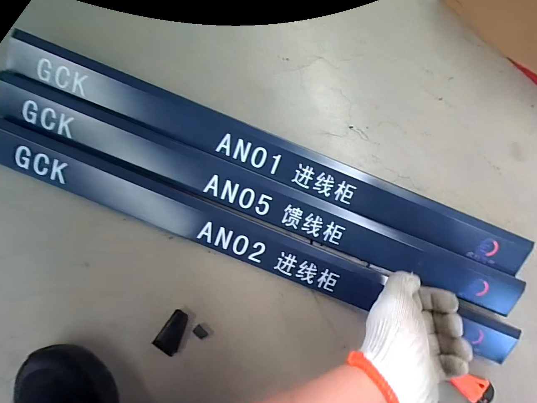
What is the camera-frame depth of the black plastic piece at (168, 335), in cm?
44.9
